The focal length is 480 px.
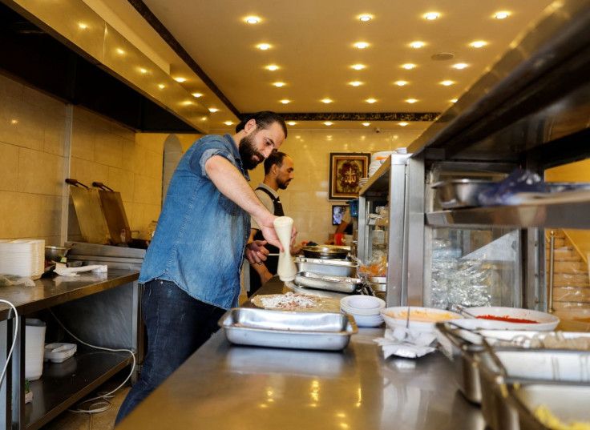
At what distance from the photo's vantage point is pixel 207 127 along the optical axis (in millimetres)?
5133

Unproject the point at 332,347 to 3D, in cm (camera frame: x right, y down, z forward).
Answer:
(10, 37, 133)

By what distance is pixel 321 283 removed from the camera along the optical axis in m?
2.53

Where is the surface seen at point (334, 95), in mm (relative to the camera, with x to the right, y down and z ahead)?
(563, -1696, 6773)

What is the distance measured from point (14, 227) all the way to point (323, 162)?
19.4 ft

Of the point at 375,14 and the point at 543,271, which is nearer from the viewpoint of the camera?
the point at 543,271

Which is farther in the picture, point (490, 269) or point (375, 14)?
point (375, 14)

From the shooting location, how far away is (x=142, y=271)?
6.70 feet

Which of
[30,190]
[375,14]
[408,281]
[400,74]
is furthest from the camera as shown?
[400,74]

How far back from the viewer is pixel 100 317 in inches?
145

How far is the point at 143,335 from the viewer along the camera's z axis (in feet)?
12.2

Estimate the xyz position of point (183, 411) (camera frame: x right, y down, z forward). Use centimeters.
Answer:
(-22, 39, 94)

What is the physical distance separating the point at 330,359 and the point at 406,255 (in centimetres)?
59

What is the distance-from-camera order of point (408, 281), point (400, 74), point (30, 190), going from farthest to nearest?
point (400, 74) → point (30, 190) → point (408, 281)

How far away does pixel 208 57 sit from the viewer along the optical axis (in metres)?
5.33

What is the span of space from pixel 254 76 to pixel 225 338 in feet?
16.3

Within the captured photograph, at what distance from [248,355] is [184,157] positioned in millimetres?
1131

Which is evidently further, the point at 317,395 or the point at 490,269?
the point at 490,269

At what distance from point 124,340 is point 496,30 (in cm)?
427

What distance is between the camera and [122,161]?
4.97 metres

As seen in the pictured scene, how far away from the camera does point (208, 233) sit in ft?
6.73

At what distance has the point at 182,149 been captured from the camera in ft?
24.0

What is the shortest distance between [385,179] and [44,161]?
2.67 m
